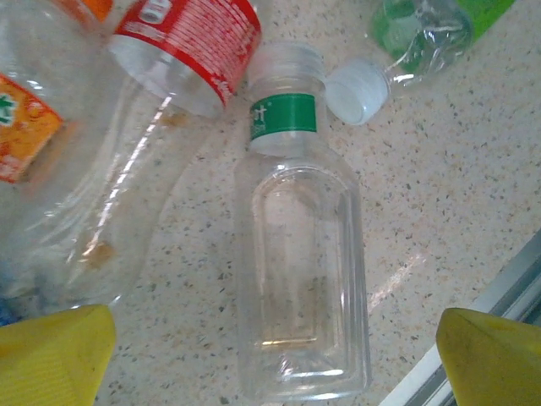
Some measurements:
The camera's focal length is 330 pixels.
Question: How far is the spot at (x=26, y=147) located from the green-collared bottle at (x=304, y=271)? Round it.
Answer: 15 centimeters.

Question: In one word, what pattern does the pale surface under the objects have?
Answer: Speckled

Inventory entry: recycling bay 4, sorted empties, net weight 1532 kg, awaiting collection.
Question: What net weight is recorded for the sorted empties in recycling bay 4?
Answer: 1532 kg

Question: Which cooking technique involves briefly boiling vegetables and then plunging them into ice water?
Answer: Blanching

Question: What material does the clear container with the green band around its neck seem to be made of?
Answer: Clear plastic

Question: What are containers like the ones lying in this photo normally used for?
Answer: Holding drinks

Question: Is the separation between the green-collared bottle at (x=304, y=271) and the camera under 40 centimeters? Reply YES or NO.
Answer: YES.

